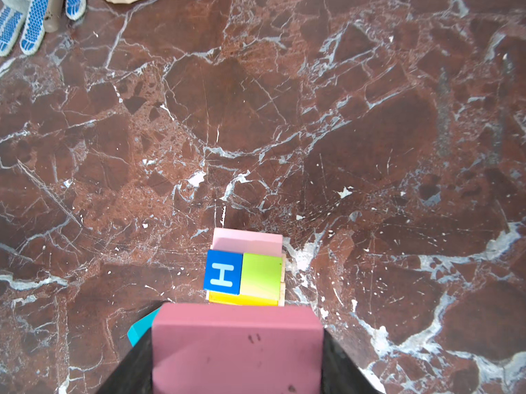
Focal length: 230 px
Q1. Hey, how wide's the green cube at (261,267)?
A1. 3.0 cm

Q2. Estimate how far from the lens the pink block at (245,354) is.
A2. 8.4 cm

